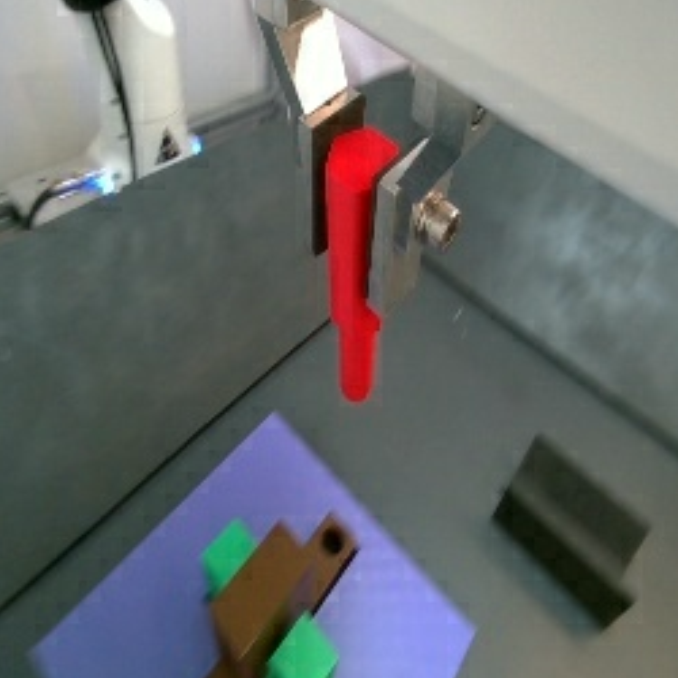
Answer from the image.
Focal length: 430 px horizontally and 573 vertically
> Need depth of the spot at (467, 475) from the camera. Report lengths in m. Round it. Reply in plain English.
Measured from the camera, the spot at (467, 475) is 0.47 m away.
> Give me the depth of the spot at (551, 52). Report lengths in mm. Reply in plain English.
The spot at (551, 52) lies at roughly 62 mm from the camera.
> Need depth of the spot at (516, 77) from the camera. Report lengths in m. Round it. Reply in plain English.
In this image, the depth of the spot at (516, 77) is roughly 0.07 m.
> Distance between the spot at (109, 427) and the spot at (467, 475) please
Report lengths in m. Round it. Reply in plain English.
The segment joining the spot at (109, 427) and the spot at (467, 475) has a length of 0.37 m.
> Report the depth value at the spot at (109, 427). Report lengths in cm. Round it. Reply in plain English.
From the viewpoint of this photo, the spot at (109, 427) is 41 cm away.
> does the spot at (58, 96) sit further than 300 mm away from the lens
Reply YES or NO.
YES
